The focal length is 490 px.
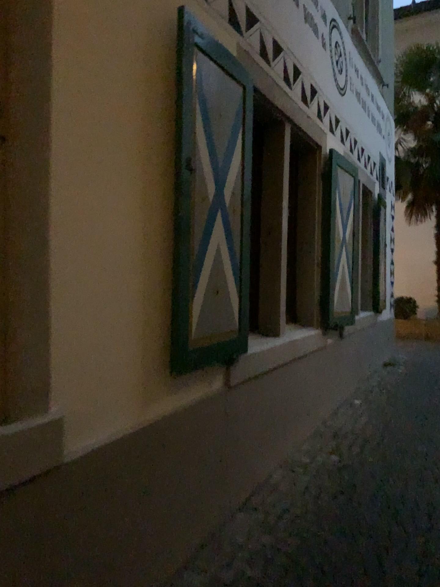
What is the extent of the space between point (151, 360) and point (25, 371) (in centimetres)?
65

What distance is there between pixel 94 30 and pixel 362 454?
3154 millimetres

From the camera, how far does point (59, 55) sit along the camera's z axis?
1533 millimetres

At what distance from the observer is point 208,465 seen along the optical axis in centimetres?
242

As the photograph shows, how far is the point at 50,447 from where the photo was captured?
4.91 feet

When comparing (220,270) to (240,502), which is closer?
(220,270)

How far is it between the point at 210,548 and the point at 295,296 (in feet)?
7.69

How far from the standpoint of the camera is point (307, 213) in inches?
167

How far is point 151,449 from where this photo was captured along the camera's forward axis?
199cm

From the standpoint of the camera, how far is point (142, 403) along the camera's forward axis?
1966mm

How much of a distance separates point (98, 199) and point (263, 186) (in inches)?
77.5

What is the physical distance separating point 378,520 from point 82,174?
90.5 inches

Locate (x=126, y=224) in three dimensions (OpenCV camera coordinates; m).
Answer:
(-0.35, -0.24, 1.85)

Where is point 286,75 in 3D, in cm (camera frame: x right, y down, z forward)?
(45, -142, 328)

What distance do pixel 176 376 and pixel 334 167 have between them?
2716mm

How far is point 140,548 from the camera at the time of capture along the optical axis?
1.92 metres

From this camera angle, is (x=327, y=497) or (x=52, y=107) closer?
(x=52, y=107)

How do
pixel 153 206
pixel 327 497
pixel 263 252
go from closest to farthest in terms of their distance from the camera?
1. pixel 153 206
2. pixel 327 497
3. pixel 263 252

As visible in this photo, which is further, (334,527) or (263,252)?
(263,252)

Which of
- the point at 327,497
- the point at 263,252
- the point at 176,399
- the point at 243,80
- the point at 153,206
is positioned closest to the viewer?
the point at 153,206

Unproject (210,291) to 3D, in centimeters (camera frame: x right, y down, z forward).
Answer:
(-4, 2, 235)

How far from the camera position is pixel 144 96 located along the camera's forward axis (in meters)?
1.93

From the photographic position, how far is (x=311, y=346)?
3.84 metres
